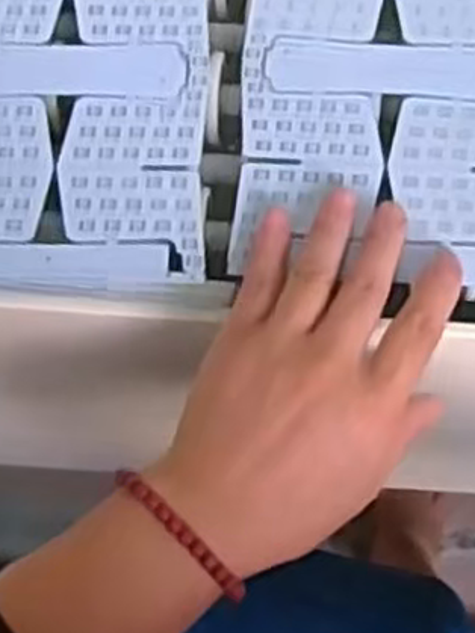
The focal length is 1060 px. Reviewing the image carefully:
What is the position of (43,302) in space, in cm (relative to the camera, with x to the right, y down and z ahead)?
(-8.1, -0.5, 45.2)

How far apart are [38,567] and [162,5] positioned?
260mm

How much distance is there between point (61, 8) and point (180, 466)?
23.0cm

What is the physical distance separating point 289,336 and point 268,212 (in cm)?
6.6

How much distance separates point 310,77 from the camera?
1.571 feet

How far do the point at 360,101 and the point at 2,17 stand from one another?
6.61 inches

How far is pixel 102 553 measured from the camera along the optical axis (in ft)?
1.30

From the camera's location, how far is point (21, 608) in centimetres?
38.6

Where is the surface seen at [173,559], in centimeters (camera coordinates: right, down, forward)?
(-2.4, 9.3, 40.2)

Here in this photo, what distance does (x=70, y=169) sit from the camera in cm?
46.9

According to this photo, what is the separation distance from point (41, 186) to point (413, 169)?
0.16m

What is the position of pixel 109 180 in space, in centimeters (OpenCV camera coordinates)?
(-5.4, -5.8, 46.5)

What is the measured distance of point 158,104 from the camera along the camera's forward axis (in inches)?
18.81

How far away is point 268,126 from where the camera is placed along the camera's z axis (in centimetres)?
47.0

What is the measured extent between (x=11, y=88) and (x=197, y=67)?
3.26 inches

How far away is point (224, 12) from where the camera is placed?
523mm

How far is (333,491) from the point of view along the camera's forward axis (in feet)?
1.30

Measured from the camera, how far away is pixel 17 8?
50.2 centimetres
